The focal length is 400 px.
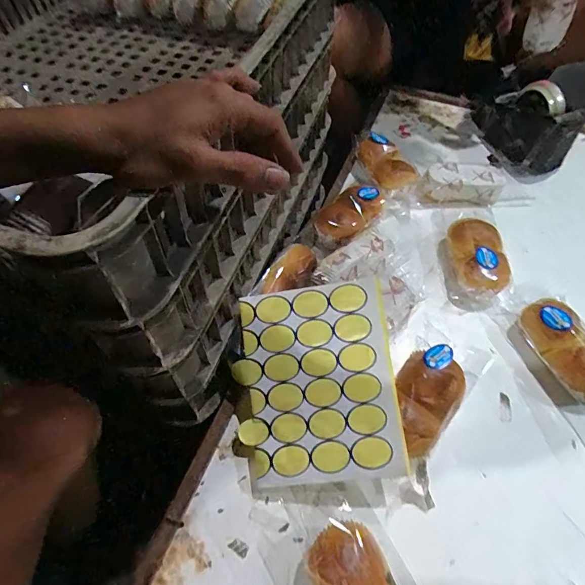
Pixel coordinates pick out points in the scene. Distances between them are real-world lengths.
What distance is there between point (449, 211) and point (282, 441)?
1.581 ft

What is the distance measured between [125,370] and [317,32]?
459 mm

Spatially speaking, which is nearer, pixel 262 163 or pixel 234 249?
pixel 262 163

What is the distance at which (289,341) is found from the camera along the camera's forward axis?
1.530 ft

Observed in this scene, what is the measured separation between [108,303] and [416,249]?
0.48 meters

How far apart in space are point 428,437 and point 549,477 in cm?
15.2

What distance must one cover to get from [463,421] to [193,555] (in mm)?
342

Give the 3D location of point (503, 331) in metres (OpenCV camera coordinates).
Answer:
(0.294, 0.055, 0.555)

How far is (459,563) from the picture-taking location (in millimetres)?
410

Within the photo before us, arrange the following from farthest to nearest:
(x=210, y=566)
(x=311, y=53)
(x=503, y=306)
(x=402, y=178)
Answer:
(x=402, y=178)
(x=503, y=306)
(x=311, y=53)
(x=210, y=566)

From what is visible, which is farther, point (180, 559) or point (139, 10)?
point (139, 10)

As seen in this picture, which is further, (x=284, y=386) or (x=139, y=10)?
(x=139, y=10)

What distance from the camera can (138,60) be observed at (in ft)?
1.79

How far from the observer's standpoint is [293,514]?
17.11 inches

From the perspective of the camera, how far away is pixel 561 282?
23.26 inches

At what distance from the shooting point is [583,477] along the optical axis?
450 mm

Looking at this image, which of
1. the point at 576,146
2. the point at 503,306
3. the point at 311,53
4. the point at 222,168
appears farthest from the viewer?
the point at 576,146

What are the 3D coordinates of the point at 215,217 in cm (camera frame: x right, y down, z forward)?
(-6.8, -6.6, 35.1)

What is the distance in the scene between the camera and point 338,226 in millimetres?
615

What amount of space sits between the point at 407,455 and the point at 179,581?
0.27 m

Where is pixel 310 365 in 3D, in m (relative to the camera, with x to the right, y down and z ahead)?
(0.021, 0.085, 0.462)

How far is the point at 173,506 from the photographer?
43.6 cm

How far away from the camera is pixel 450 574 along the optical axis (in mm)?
405
